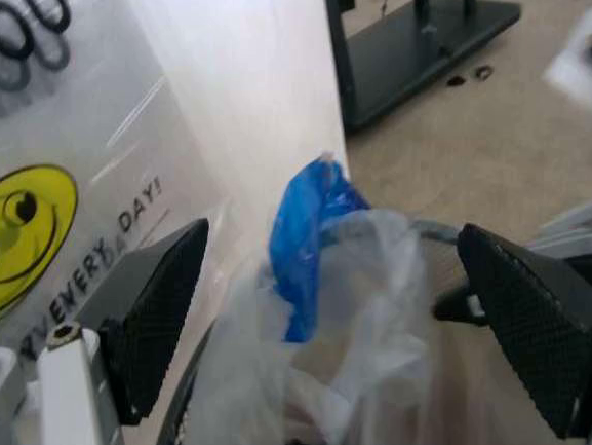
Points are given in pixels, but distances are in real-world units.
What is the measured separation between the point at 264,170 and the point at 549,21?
1118 millimetres

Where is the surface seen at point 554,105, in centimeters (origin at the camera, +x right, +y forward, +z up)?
(62.8, 79.1, 21.3)

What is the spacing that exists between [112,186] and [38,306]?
9.6 cm

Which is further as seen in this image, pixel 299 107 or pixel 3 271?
pixel 299 107

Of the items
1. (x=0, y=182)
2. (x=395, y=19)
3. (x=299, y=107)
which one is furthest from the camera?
(x=395, y=19)

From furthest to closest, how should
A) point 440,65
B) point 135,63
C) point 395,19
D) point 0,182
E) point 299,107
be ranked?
point 395,19
point 440,65
point 299,107
point 135,63
point 0,182

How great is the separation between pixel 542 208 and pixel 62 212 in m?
0.739

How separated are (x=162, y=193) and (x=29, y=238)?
116mm

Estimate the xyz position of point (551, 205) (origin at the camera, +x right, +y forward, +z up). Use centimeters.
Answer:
(48.1, 60.9, 2.4)

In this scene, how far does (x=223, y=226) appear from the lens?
412 mm

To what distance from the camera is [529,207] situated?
2.040 feet

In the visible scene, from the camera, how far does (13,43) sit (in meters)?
0.250

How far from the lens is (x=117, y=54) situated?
0.977 ft

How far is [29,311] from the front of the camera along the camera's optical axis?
0.884ft

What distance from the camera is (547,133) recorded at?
735mm

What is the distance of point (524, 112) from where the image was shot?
2.640 feet

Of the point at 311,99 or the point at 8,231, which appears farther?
the point at 311,99

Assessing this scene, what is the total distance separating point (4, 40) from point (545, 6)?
146.3 cm

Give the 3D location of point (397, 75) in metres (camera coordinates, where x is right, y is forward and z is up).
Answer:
(0.302, 0.981, 0.325)

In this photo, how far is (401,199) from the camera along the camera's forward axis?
2.422 ft

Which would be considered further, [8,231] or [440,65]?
[440,65]

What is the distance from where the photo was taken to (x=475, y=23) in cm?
104.4

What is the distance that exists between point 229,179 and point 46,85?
8.52 inches
